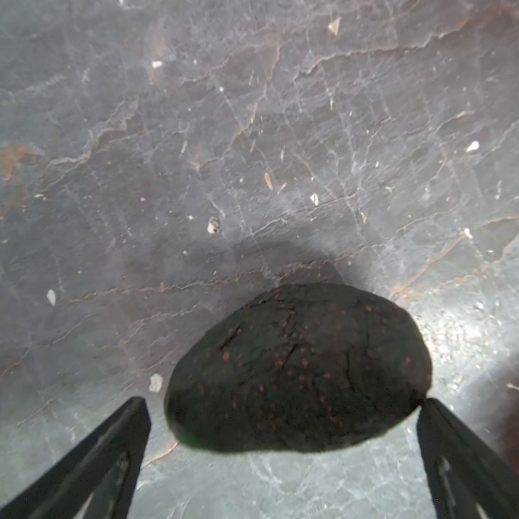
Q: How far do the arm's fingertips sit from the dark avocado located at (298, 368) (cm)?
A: 2.1cm
